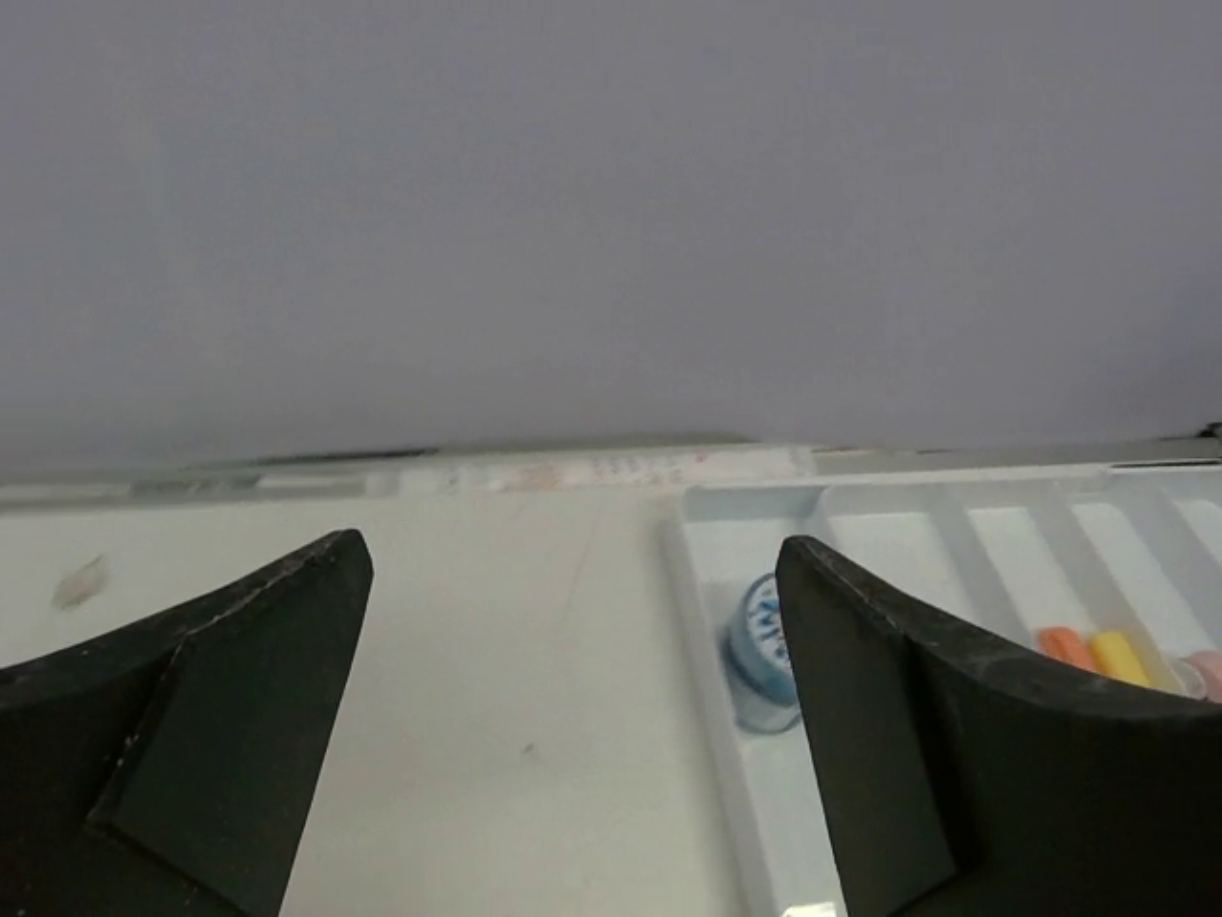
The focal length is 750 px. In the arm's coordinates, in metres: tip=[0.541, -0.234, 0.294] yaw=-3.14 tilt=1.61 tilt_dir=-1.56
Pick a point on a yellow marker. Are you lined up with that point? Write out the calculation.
Yellow marker: at (1114, 650)
Going straight down, the gripper lands at: (496, 881)
Error right in the picture ~ 0.359 m
Error up in the picture ~ 0.133 m
Picture right, in the arm's axes = (cos(yaw), sin(yaw)) = (cos(-3.14), sin(-3.14)) = (-1.000, -0.002)
Picture up, in the arm's axes = (-sin(yaw), cos(yaw)) = (0.002, -1.000)
Move = error right * picture right + error up * picture up = 0.359 * (-1.000, -0.002) + 0.133 * (0.002, -1.000) = (-0.359, -0.134) m
Target = tip + move = (0.541, -0.234) + (-0.359, -0.134) = (0.182, -0.368) m
Length of the move = sqrt((-0.359)**2 + (-0.134)**2) = 0.383 m
Lined up (within 0.02 m)? 0.383 >= 0.02, so no
